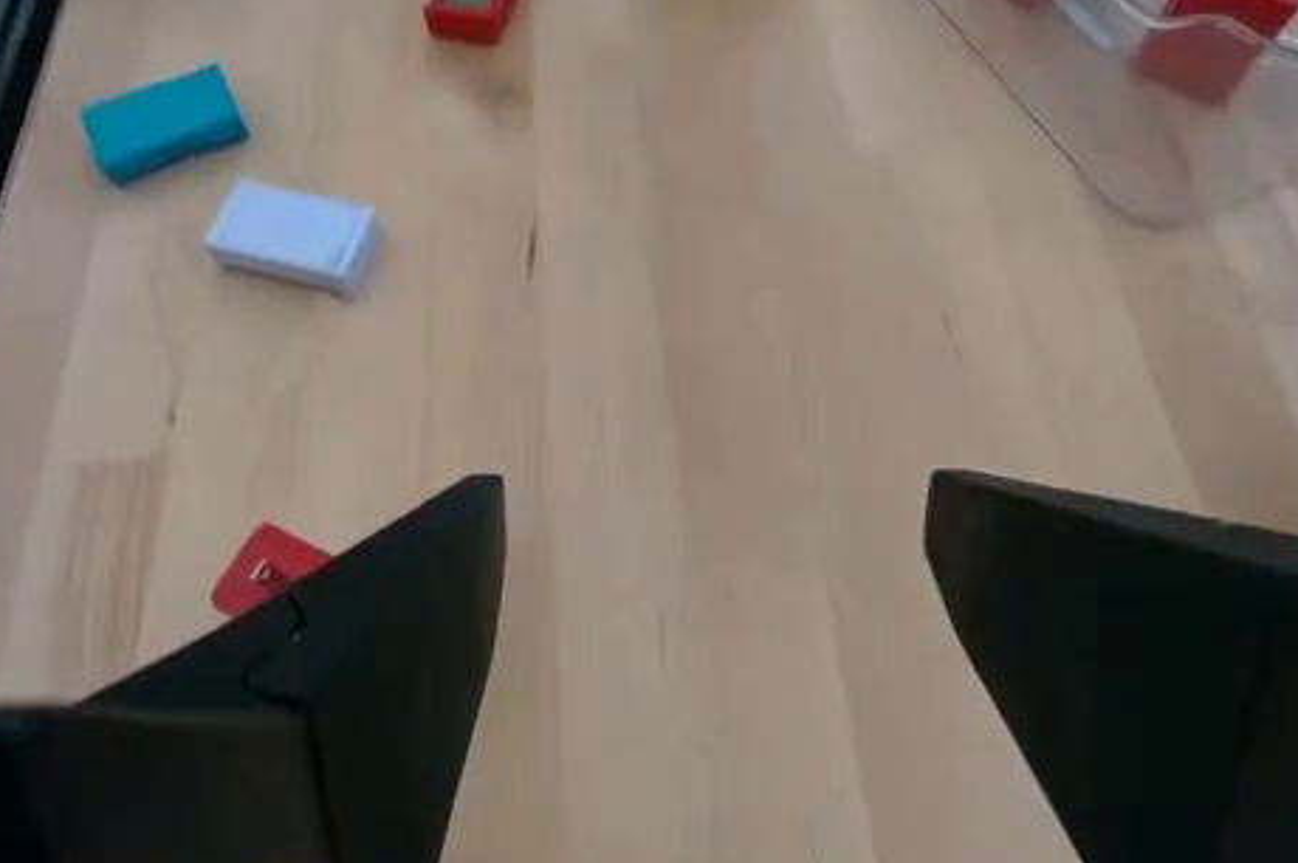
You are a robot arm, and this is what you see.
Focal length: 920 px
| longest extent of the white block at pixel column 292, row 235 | 66 mm. |
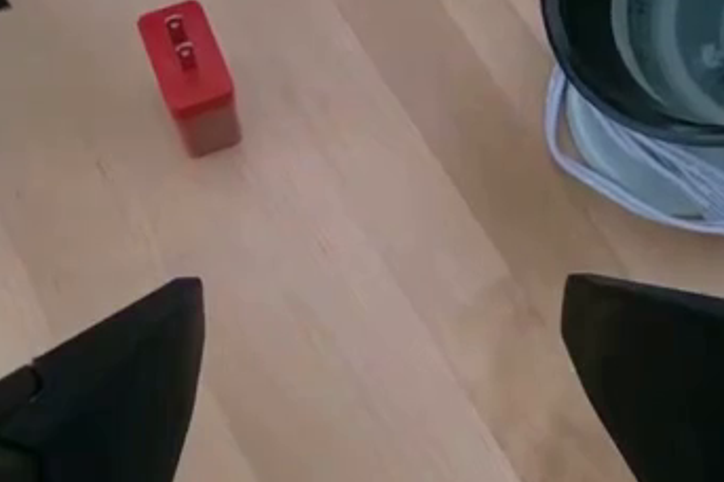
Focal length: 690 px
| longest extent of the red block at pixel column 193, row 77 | 64 mm. |
